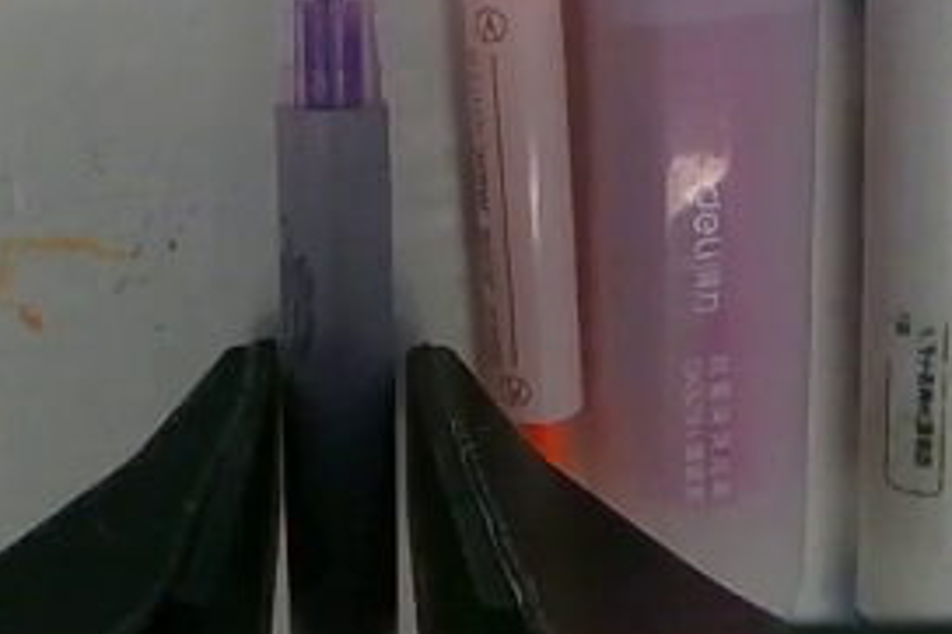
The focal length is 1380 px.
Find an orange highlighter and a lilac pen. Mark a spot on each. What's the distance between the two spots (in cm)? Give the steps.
Orange highlighter: at (512, 5), depth ≈ 13.8 cm
Lilac pen: at (334, 127), depth ≈ 12.6 cm
Offset in the image plane ≈ 2.2 cm
Depth offset = 13.8 - 12.6 = 1.2 cm
Straight-line distance = sqrt(offset in the image plane^2 + depth offset^2) = sqrt(2.2^2 + 1.2^2) = 2.5 cm
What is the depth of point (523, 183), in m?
0.144
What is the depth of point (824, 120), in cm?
14.9
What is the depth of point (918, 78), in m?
0.143
